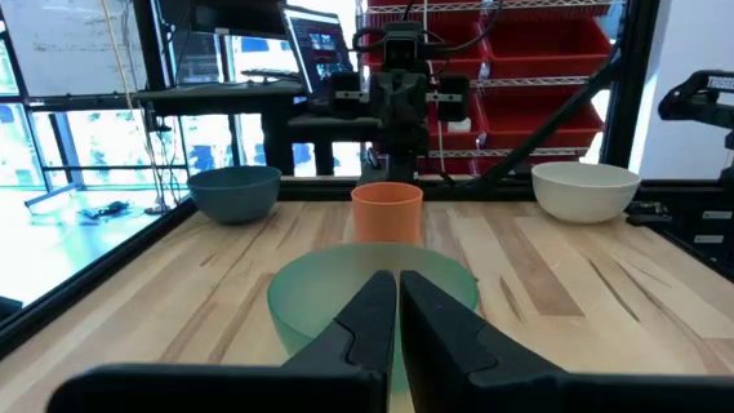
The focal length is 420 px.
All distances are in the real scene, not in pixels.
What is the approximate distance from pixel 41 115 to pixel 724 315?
4.431 metres

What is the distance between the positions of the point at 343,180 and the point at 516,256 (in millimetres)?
410

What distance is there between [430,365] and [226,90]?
1188mm

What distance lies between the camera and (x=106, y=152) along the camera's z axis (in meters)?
3.554

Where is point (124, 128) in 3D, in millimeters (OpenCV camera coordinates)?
(-2063, -663, 3487)

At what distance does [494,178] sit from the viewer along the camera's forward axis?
781mm

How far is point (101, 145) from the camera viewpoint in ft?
11.587

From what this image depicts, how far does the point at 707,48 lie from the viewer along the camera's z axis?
2414 mm

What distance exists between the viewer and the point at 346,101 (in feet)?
1.919

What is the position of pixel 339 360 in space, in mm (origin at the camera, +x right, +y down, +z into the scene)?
(-4, 22, 60)

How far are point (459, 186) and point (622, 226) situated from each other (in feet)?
0.876

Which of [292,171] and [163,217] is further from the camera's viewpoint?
[292,171]

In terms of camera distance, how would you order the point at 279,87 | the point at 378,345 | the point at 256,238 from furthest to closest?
the point at 279,87
the point at 256,238
the point at 378,345

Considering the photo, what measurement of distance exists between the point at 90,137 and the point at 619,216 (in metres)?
4.021

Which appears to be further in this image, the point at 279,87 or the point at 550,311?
the point at 279,87

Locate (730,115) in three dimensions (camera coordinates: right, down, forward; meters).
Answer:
(0.622, -0.155, 0.728)

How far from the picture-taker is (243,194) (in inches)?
24.92

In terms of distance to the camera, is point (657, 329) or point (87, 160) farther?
point (87, 160)

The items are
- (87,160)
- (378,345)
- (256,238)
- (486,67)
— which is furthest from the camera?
(87,160)

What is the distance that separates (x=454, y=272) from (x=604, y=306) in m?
0.190

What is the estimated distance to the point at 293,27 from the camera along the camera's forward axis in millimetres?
1165

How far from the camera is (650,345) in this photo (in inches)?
14.57

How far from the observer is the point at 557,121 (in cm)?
74.5
